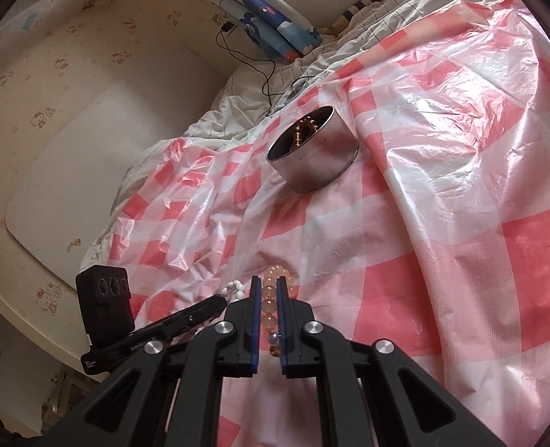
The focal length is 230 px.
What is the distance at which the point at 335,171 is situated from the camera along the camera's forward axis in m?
0.214

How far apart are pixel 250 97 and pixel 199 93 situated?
0.470 meters

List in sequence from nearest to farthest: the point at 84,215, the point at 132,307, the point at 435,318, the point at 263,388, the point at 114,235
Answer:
1. the point at 435,318
2. the point at 263,388
3. the point at 132,307
4. the point at 114,235
5. the point at 84,215

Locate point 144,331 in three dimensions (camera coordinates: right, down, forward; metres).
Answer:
(-0.111, 0.092, 0.155)

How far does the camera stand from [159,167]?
1.733 ft

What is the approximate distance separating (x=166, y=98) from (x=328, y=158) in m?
1.123

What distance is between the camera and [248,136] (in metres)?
0.733

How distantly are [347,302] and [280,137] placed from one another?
0.229 metres

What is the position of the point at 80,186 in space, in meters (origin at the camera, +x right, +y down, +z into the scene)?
(-0.760, -0.154, 0.641)

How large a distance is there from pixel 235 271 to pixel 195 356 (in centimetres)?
19.2

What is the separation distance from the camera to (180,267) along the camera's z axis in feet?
1.275

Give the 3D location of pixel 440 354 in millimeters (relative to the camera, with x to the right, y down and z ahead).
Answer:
(67, 51, 61)

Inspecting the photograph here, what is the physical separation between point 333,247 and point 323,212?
0.044 meters

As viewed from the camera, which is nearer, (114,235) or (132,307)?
(132,307)

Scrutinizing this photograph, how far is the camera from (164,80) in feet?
3.102

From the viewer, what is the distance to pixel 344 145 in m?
0.210

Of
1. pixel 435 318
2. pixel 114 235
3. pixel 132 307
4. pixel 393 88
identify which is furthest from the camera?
pixel 114 235

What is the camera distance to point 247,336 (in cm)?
7.6

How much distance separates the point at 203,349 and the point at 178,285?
0.301 metres

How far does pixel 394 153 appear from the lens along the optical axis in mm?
143

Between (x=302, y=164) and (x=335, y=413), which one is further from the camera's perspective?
(x=302, y=164)

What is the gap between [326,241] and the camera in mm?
165
